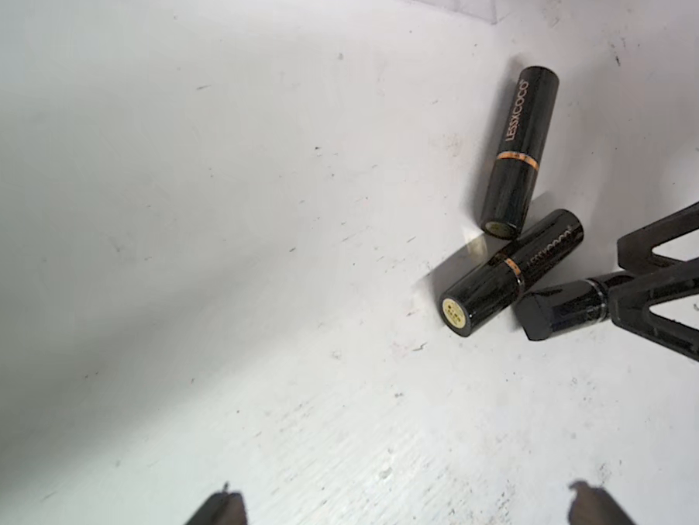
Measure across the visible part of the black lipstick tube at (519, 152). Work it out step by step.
Real size ~ 8.1 cm
Edges: (497, 237), (542, 66)
Size in pixels = sqrt((542 - 497)**2 + (237 - 66)**2) = 177 px
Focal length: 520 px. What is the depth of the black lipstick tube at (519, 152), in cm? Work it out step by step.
Distance from the camera = focal length * real size / size in pixels = 520 * 8.1 / 177 = 23.8 cm
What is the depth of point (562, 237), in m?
0.23
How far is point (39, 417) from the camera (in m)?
0.14
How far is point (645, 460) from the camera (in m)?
0.27
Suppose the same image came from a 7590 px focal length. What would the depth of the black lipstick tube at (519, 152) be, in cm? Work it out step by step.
Distance from the camera = focal length * real size / size in pixels = 7590 * 8.1 / 177 = 347.3 cm
